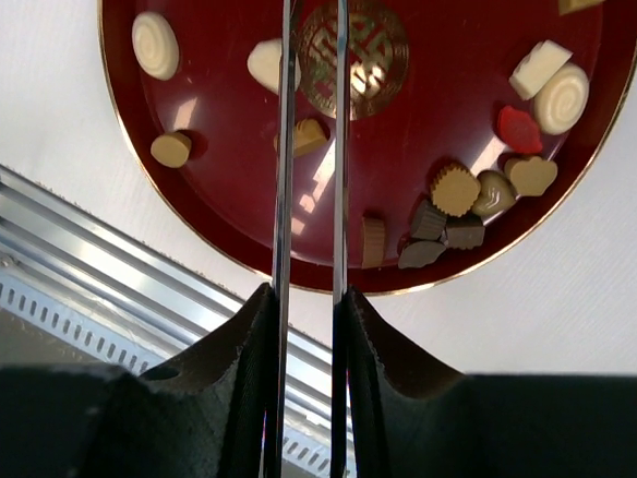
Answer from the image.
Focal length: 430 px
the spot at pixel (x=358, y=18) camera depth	25.1 cm
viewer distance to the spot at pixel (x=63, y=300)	36.6 cm
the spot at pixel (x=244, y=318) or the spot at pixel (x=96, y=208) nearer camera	the spot at pixel (x=244, y=318)
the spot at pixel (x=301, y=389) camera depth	36.7 cm
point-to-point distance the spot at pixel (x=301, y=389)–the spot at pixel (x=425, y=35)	28.5 cm
